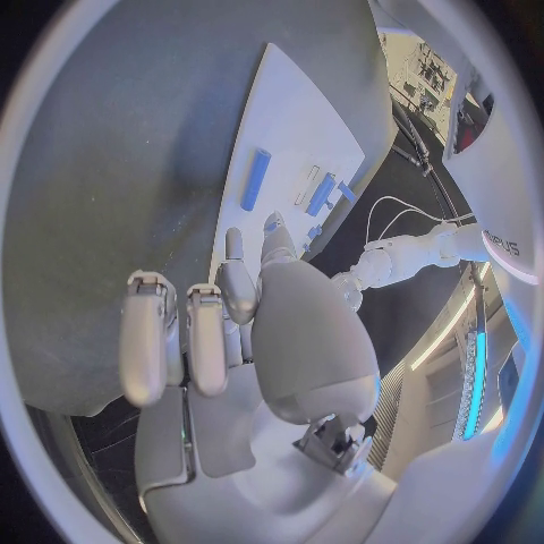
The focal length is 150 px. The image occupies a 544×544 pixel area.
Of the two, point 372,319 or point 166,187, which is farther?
point 372,319

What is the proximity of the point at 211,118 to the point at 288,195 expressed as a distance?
0.141 m

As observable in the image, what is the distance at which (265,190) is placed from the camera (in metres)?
0.168

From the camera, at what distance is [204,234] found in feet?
0.510

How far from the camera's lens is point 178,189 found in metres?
0.101

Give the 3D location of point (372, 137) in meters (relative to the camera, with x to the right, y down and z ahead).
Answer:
(0.264, -0.268, 0.271)

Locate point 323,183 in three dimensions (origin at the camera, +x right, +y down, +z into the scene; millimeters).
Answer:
(87, -109, 210)

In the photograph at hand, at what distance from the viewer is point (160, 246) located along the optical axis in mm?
120

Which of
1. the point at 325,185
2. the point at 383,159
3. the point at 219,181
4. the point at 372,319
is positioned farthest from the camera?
the point at 372,319

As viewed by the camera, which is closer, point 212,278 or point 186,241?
point 186,241

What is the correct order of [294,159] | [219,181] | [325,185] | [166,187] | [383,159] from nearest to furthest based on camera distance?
[166,187], [219,181], [294,159], [325,185], [383,159]

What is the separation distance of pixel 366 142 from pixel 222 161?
1.179ft

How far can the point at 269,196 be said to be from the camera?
0.179m

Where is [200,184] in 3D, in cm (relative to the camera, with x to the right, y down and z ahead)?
(-5.5, -5.8, 11.2)

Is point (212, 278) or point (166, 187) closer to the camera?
point (166, 187)

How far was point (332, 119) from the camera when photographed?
0.149 meters

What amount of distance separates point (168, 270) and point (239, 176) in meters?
0.109

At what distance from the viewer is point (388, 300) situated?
0.833 meters

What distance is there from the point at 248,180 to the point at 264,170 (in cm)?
1.7

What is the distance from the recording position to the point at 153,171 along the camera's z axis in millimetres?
76

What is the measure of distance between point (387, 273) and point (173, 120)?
1.658 ft

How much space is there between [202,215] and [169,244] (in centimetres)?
3.9

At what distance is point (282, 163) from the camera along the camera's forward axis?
0.502 feet
